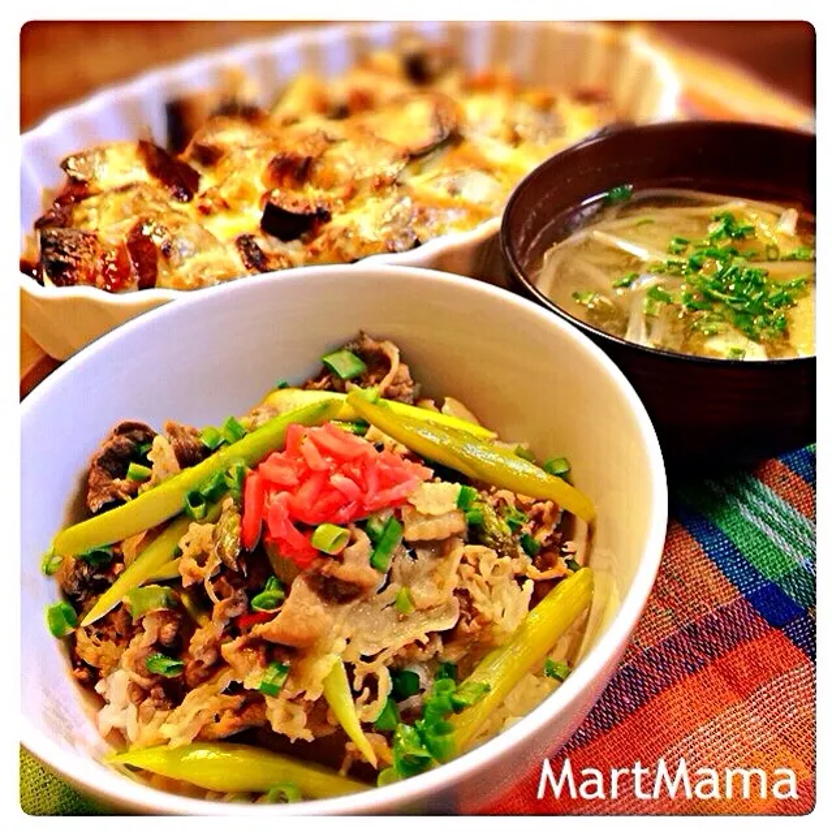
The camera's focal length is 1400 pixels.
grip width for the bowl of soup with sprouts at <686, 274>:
11.7 cm
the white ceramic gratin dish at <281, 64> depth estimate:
49.2 cm
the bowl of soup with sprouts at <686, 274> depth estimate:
45.0 cm
